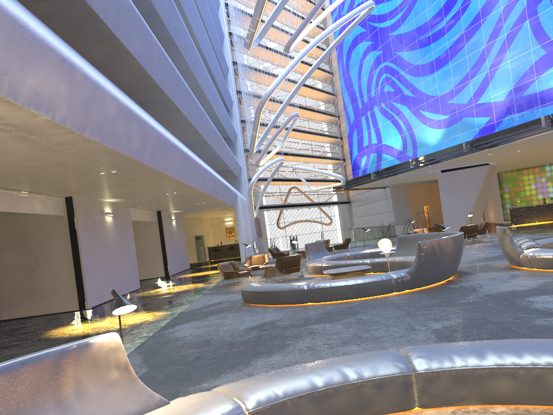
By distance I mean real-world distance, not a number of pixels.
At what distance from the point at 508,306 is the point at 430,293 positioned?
7.30 ft

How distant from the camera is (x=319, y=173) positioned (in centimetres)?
3799

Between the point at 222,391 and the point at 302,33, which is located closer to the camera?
the point at 222,391

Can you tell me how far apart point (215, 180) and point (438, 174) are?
57.3 feet

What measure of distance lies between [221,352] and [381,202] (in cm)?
4275

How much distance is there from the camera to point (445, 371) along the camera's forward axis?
12.5 ft

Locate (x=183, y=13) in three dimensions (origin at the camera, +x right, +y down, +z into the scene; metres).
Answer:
(-4.16, -8.65, 22.63)

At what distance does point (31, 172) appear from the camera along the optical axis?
34.1ft

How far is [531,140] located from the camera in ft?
76.6

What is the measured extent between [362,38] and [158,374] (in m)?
34.9

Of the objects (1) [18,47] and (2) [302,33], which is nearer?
(1) [18,47]

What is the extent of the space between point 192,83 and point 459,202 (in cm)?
1831

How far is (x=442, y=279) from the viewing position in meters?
10.5

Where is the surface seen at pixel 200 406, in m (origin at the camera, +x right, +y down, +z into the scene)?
(-0.54, 1.40, 3.47)

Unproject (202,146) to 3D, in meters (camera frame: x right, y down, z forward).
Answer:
(-4.03, -3.35, 27.46)

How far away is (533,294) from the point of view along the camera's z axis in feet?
26.6

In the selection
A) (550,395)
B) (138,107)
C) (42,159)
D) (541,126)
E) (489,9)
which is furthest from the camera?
(489,9)

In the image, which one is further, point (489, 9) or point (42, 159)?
point (489, 9)

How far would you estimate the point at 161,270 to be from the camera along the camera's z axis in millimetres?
25732

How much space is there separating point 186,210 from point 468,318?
23.1 metres

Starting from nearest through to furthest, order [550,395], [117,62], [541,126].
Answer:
[550,395]
[117,62]
[541,126]

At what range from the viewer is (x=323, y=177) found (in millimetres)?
55092

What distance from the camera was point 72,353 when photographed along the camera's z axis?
3399 mm
